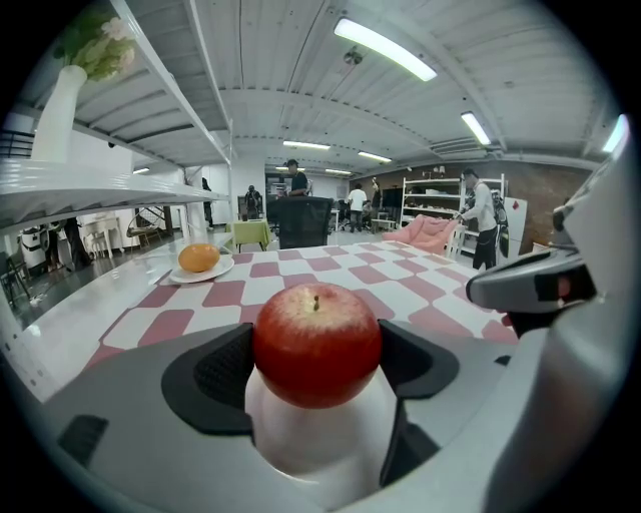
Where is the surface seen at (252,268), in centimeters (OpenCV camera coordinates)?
(-15.9, 3.7, 33.9)

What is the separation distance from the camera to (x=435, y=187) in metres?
3.861

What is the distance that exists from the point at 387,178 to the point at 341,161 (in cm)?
181.7

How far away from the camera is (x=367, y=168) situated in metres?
5.270

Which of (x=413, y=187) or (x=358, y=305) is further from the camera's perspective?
(x=413, y=187)

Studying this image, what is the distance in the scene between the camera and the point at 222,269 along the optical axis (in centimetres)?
31.0

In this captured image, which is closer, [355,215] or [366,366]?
[366,366]

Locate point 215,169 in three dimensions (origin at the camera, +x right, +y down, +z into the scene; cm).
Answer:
(-295.0, -234.7, 346.7)

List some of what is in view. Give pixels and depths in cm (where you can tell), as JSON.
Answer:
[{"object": "red apple", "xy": [316, 345], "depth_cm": 7.2}, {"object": "small white plate", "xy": [322, 452]}, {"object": "orange", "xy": [199, 258], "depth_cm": 27.4}]

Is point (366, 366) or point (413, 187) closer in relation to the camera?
point (366, 366)

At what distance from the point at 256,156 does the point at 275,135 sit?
1042 mm

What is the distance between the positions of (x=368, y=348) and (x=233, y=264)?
1.153ft

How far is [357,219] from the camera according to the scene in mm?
4551

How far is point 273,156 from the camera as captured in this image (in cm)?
446.4

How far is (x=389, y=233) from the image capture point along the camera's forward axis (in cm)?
185.5

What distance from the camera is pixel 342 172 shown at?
5.062m

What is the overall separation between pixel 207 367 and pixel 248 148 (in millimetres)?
5176

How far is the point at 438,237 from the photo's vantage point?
1.436 meters
